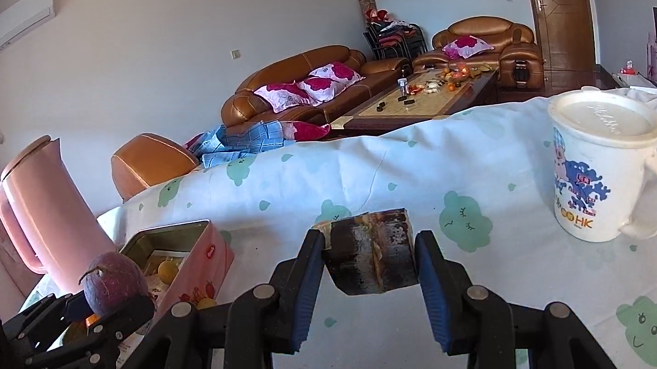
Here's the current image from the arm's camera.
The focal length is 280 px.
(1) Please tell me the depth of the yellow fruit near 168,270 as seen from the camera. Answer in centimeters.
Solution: Approximately 23.6 cm.
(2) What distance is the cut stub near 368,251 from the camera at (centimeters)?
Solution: Approximately 10.5 cm.
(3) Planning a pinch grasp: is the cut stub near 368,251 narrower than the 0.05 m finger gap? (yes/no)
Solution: Yes.
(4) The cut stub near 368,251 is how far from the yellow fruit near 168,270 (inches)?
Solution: Approximately 10.5 in.
